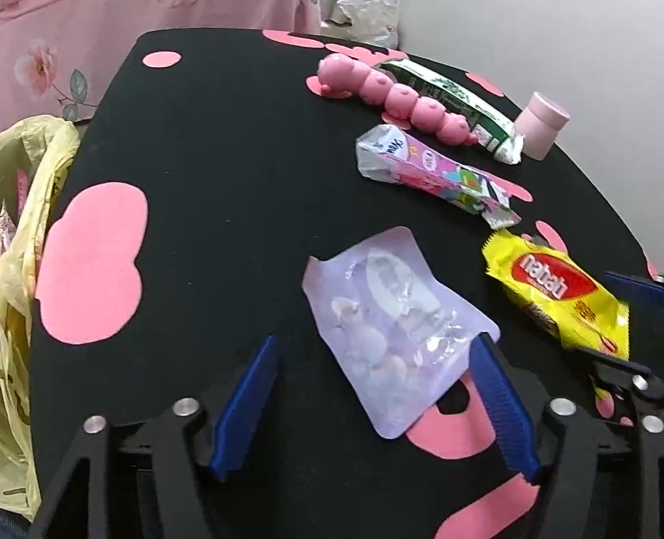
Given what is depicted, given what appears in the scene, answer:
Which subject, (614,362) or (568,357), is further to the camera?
(568,357)

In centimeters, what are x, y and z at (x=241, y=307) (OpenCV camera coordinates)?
(-3.7, 1.5, 13.4)

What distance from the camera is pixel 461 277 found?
0.17 m

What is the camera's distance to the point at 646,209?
1.653 feet

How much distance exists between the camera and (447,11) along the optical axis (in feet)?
3.72

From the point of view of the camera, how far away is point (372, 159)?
0.20 meters

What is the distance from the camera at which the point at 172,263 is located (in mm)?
137

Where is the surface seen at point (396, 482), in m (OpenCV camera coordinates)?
(0.021, 0.079, 0.105)

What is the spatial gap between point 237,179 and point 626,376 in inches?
9.29

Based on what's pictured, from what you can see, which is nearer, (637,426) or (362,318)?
(637,426)

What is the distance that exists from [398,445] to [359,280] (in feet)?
0.24

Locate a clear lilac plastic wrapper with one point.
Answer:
[397,313]

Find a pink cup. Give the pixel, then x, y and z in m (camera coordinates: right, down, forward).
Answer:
(541, 124), at (0.220, -0.156, 0.288)

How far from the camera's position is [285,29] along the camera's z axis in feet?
1.47

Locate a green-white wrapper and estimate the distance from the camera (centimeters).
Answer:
(447,99), 26.3 centimeters

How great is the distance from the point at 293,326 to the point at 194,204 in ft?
0.26

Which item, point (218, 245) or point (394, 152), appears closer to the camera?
point (218, 245)

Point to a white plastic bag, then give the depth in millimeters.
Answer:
(366, 11), 1405 millimeters

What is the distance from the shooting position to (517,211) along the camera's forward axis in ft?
0.77

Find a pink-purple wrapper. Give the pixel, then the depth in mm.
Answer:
[430,171], 205 mm

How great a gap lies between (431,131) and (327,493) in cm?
26.5

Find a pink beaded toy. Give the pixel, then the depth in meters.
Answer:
(391, 93), 0.246 meters

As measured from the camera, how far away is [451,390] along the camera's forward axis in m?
0.13
